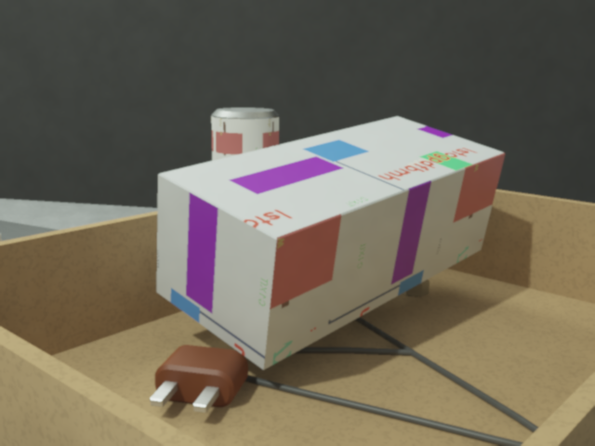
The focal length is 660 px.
Prompt: Tell me if the box at (318, 230) is farther away than pixel (190, 324).
Response: No

Prompt: What's farther from the viewpoint: pixel (413, 338) or the charger at (200, 377)?
Response: It would be pixel (413, 338).

Prompt: Compare the depth of pixel (371, 398) and pixel (387, 288); which is closer to the camera?
Response: It's pixel (371, 398).

Prompt: which one is more distant pixel (506, 257) or pixel (295, 230)
Response: Pixel (506, 257) is deeper.

Prompt: Taking 170 mm as the threshold, is pixel (269, 334) beyond it from the camera?
Response: Yes

